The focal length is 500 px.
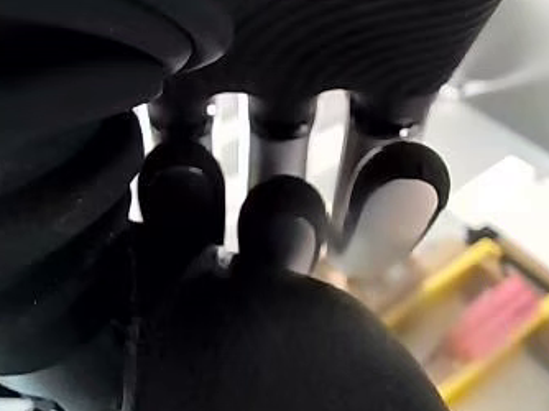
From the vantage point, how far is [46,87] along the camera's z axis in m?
0.051

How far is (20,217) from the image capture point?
0.057m

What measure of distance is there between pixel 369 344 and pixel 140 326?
0.035 meters

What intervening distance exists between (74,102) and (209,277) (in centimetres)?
3.8

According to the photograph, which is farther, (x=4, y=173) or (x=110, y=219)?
(x=110, y=219)

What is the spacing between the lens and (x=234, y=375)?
6.5 centimetres

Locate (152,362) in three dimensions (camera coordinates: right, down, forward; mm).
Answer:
(-17, 22, 65)

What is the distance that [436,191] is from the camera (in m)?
0.117

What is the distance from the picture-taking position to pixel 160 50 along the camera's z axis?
62 millimetres

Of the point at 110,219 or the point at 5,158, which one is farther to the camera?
the point at 110,219

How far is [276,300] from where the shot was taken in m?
0.079

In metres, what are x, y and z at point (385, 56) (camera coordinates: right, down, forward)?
(0.019, -0.025, 0.097)

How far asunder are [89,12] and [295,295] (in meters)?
0.050

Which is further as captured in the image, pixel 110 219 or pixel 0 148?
pixel 110 219

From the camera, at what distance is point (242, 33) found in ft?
0.279

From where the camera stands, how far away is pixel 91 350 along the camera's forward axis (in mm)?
81

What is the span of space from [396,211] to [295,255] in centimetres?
2.5

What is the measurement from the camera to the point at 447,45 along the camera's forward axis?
0.326 ft

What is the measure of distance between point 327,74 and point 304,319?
0.048 meters

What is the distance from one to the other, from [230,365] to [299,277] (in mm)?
27

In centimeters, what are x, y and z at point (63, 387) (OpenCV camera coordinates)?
(-3.9, 3.3, 8.4)
